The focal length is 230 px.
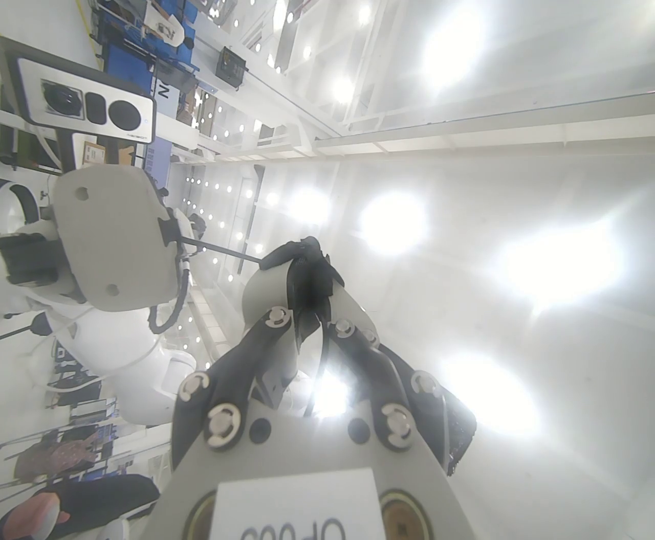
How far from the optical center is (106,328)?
0.815 ft

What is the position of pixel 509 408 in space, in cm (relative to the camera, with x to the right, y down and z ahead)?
(252.7, 183.0, 296.6)

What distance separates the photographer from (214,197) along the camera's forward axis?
7050mm

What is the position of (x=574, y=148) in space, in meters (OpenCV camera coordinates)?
(3.344, -1.538, 2.934)

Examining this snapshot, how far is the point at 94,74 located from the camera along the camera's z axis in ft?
0.440

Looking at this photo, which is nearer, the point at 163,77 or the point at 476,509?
the point at 476,509

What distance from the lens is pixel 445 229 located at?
3643 millimetres

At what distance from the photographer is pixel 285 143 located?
5569mm

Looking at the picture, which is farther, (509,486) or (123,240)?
(509,486)

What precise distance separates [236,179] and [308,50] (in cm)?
358.6

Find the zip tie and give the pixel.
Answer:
(220, 249)

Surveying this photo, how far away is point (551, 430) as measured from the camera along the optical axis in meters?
2.734

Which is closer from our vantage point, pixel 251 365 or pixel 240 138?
pixel 251 365

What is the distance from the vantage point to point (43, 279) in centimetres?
11.0

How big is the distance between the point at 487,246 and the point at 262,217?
5.090 m

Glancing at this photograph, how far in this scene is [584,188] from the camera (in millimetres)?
2812

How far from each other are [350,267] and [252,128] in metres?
4.677

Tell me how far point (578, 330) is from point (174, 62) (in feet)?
24.462
